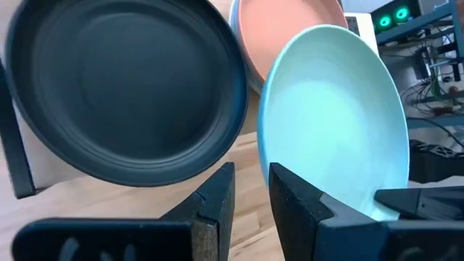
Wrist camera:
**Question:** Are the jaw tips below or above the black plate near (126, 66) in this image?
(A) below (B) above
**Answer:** A

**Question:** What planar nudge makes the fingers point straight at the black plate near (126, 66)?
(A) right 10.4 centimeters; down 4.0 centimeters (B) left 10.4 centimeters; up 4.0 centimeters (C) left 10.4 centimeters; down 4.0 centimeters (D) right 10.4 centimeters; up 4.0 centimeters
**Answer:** B

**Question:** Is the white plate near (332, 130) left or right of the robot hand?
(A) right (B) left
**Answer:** A

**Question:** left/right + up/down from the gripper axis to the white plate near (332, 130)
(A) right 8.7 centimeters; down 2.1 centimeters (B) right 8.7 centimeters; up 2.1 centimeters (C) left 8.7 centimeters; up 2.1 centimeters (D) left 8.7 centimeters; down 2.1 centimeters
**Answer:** A

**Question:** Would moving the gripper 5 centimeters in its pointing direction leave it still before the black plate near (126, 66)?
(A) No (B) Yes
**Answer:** B

